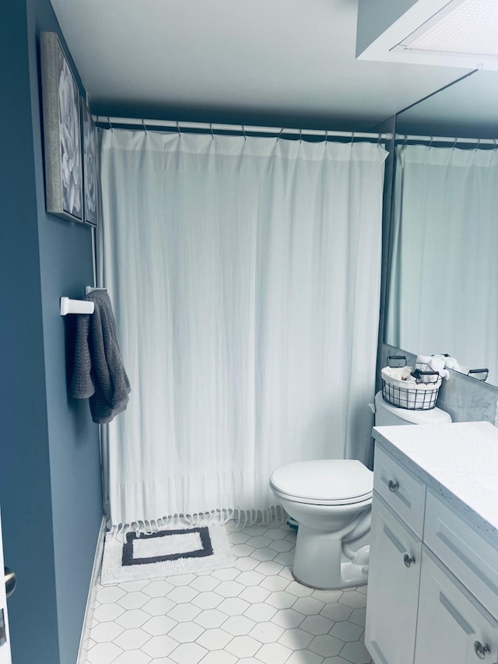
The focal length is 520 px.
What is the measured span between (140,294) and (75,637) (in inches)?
57.7

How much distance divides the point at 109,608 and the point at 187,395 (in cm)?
101

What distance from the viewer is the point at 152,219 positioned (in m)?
2.53

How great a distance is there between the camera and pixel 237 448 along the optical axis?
2777 mm

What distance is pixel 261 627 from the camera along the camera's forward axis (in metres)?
2.07

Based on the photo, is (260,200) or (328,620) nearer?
(328,620)

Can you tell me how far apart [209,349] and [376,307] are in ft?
3.05

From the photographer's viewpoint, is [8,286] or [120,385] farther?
[120,385]

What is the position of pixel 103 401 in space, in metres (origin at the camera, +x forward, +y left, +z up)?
(1.96, 0.55, -0.26)

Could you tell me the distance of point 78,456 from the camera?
195 centimetres

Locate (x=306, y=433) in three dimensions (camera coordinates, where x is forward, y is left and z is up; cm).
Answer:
(283, -32, -55)

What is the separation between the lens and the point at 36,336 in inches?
54.5

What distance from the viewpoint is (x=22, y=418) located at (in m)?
1.41

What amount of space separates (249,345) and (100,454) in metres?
0.94

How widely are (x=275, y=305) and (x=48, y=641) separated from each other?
1.74 metres

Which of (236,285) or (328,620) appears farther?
(236,285)

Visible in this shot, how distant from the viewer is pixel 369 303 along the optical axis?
2789 mm

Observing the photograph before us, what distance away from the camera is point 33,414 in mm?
1411

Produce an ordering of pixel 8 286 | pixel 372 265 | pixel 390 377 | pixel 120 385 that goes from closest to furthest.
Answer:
1. pixel 8 286
2. pixel 120 385
3. pixel 390 377
4. pixel 372 265

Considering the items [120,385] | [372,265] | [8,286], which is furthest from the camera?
[372,265]

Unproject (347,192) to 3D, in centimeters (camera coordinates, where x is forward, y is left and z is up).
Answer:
(270, -51, 73)

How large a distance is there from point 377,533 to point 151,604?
109 centimetres

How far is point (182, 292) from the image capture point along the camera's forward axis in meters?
2.61
